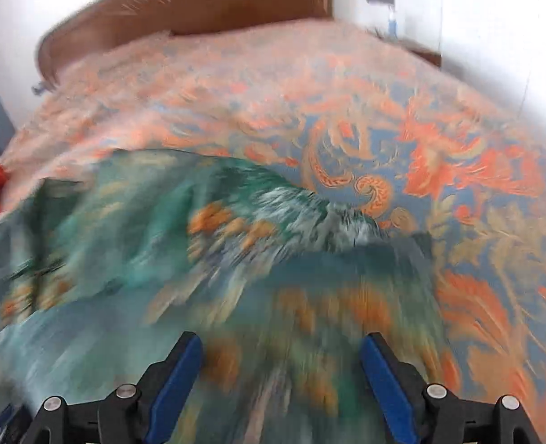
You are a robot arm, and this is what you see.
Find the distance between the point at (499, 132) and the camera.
22.2cm

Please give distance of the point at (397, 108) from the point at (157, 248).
28.7cm

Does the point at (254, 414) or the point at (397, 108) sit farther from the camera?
The point at (397, 108)

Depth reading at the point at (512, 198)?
16.5cm

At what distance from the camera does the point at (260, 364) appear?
10.7cm

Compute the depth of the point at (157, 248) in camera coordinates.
15.8cm

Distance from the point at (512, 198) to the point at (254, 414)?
24.2cm

